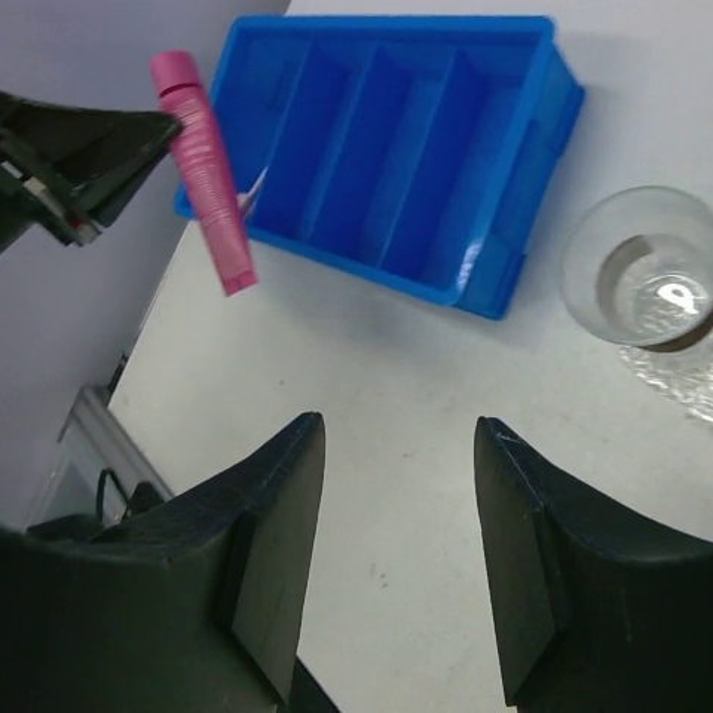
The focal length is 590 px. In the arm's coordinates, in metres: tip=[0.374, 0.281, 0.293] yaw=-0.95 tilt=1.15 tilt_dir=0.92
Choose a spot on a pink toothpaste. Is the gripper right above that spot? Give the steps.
Pink toothpaste: pixel (198, 149)
Going straight down, the gripper lands at: (641, 451)
Error right in the image ≈ -0.207 m
Error up in the image ≈ 0.184 m
Image right, in the arm's axes = (cos(yaw), sin(yaw)) = (cos(-0.95), sin(-0.95)) = (0.582, -0.813)
Image up, in the arm's axes = (-sin(yaw), cos(yaw)) = (0.813, 0.582)
Move = error right * image right + error up * image up = -0.207 * (0.582, -0.813) + 0.184 * (0.813, 0.582) = (0.029, 0.275) m
New position = tip + move = (0.374, 0.281) + (0.029, 0.275) = (0.403, 0.556) m
Length of the move = sqrt(0.029^2 + 0.275^2) = 0.277 m
Lined up (within 0.02 m)? 0.277 >= 0.02, so no
